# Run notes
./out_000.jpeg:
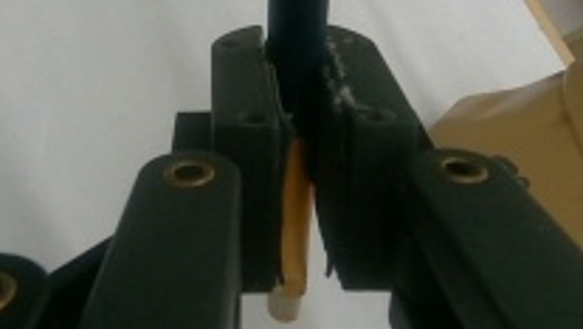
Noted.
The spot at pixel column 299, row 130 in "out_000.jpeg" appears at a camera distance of 105mm.
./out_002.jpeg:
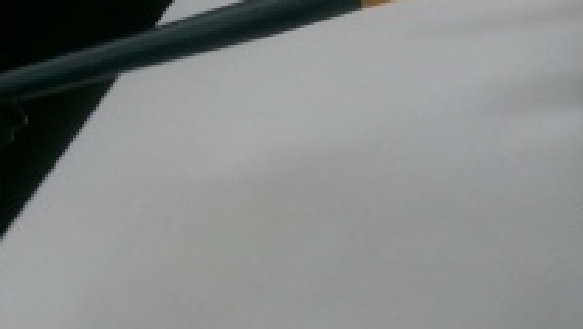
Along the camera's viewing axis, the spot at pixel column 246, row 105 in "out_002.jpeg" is 379mm out.
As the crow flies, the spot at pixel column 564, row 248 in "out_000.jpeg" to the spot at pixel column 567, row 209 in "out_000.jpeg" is 156mm.
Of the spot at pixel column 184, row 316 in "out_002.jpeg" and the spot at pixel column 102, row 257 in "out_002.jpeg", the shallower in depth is the spot at pixel column 184, row 316 in "out_002.jpeg".
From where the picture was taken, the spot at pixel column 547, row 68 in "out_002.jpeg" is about 252mm away.
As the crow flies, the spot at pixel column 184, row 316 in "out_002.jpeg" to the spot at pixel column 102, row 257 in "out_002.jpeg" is 101mm.
